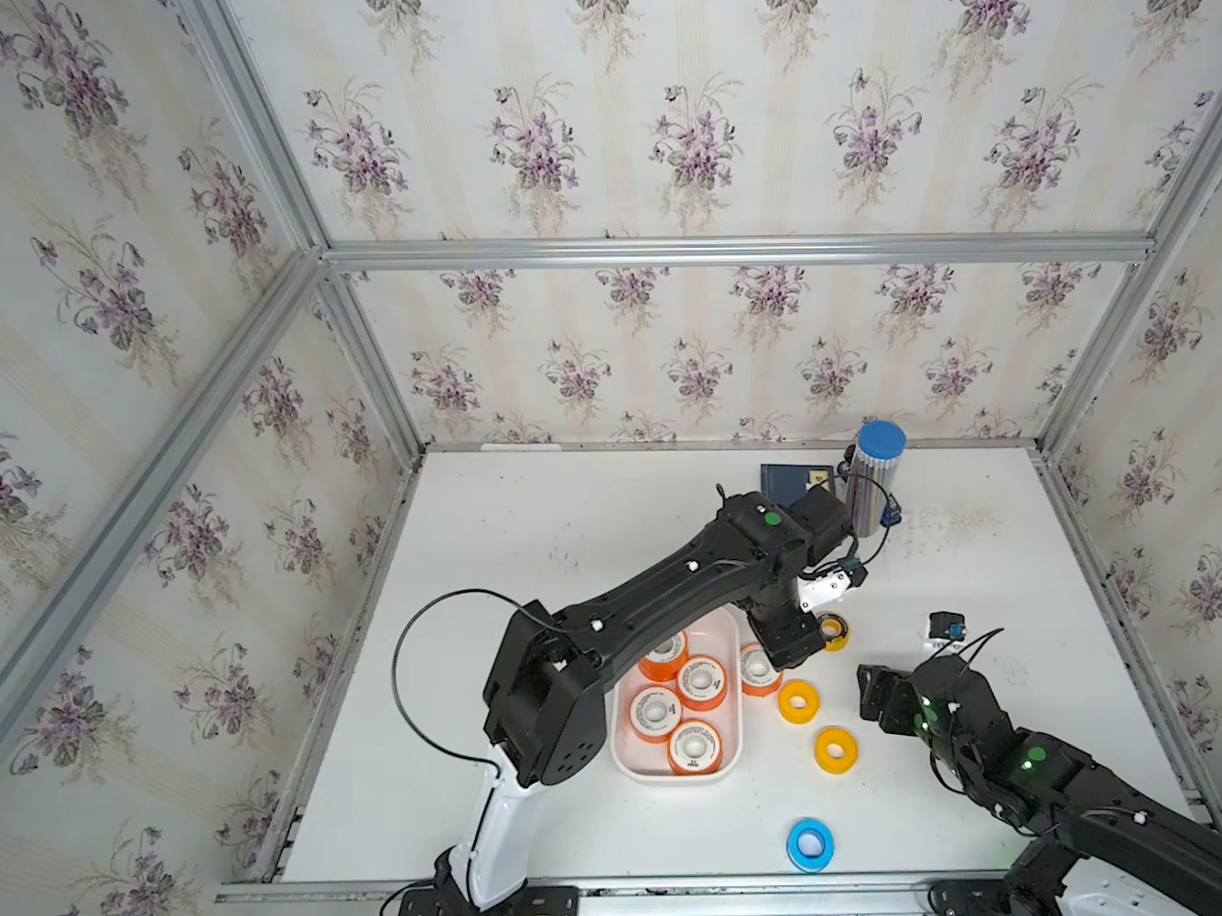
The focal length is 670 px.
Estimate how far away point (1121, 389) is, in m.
1.091
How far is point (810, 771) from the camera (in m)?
0.865
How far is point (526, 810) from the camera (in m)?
0.574
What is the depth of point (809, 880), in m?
0.779
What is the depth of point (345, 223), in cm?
94.5
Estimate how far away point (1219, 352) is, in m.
0.908
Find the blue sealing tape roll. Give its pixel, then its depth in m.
(810, 845), 0.803 m
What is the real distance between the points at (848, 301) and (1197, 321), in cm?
48.6
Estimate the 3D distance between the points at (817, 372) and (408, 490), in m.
0.772
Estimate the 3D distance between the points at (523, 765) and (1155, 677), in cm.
94.5
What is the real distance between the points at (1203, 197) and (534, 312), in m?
0.965
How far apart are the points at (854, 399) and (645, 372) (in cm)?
38.2
